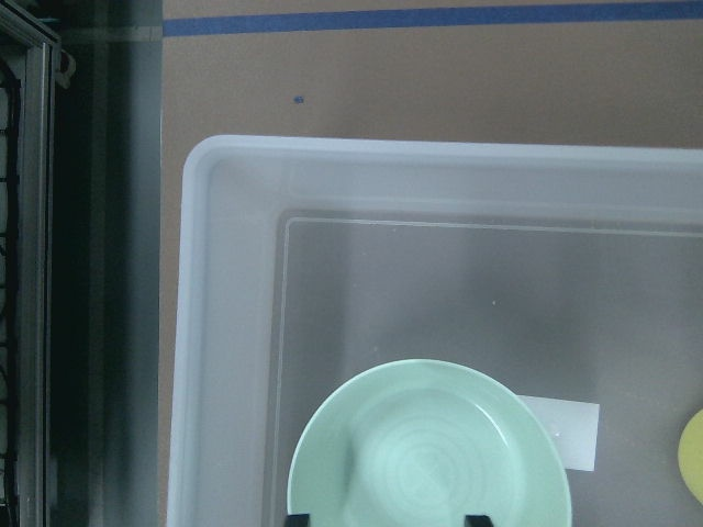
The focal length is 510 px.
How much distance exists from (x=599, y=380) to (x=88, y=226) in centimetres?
109.9

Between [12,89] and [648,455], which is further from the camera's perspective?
[12,89]

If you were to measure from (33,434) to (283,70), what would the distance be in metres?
1.062

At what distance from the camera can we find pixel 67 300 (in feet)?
3.606

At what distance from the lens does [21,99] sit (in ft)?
3.419

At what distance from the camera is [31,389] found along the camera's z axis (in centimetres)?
103.4

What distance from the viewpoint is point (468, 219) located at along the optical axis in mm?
272

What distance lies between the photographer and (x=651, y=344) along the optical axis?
0.262 metres

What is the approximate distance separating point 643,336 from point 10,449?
1181 mm

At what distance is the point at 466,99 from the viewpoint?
0.904 feet

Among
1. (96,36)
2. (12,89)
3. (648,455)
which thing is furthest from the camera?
(96,36)

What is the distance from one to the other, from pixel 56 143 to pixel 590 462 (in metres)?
1.208

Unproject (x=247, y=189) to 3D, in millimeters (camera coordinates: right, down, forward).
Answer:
(-47, -35, 230)

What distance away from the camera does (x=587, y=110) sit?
0.270 m

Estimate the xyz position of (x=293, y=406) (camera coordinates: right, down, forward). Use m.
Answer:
(-0.032, 0.076, 0.277)

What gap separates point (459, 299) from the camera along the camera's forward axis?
271 mm

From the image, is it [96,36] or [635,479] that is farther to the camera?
[96,36]

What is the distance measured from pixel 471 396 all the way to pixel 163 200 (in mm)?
198

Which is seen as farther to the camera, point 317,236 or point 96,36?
point 96,36

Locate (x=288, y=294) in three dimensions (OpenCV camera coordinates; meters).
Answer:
(-0.035, 0.015, 0.279)

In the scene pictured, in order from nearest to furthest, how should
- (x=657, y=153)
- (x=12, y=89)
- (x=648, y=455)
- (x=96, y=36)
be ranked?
(x=657, y=153) < (x=648, y=455) < (x=12, y=89) < (x=96, y=36)

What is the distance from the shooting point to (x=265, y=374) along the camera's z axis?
27.8cm

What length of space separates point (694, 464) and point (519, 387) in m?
0.093
